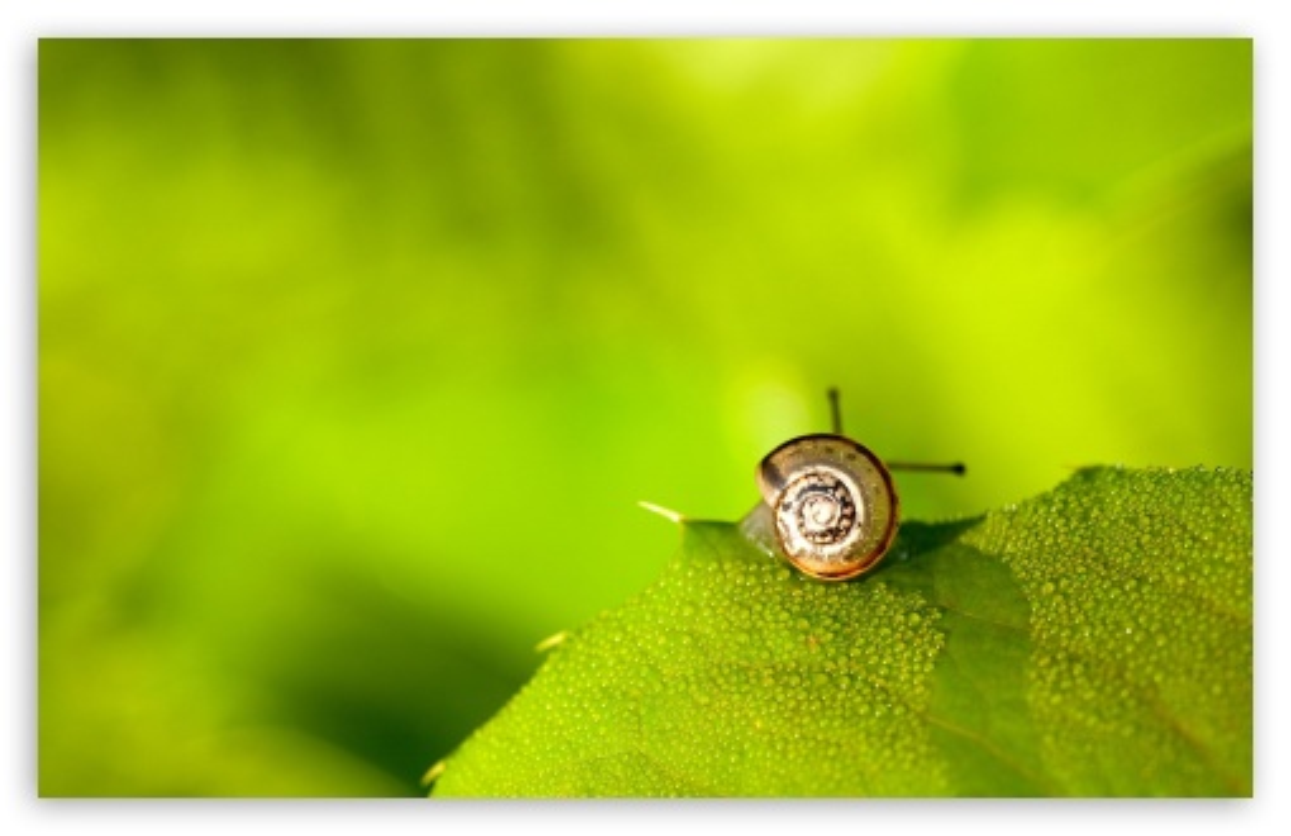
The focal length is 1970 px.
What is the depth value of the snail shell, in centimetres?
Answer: From the viewpoint of this photo, the snail shell is 10.0 cm away.
